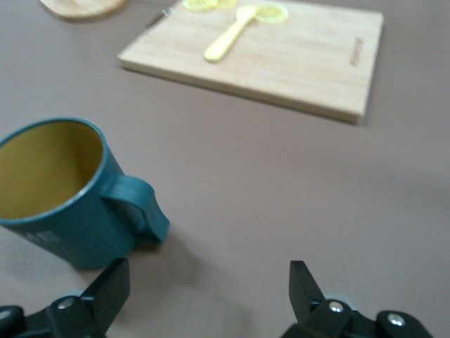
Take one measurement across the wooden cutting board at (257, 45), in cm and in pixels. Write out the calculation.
Actual size ~ 32.9 cm
Opposite edges: (153, 25), (373, 69)
Size in the image = sqrt((373 - 153)**2 + (69 - 25)**2) = 224 px
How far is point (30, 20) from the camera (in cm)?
49.5
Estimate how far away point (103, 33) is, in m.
0.456
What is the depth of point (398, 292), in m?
0.203
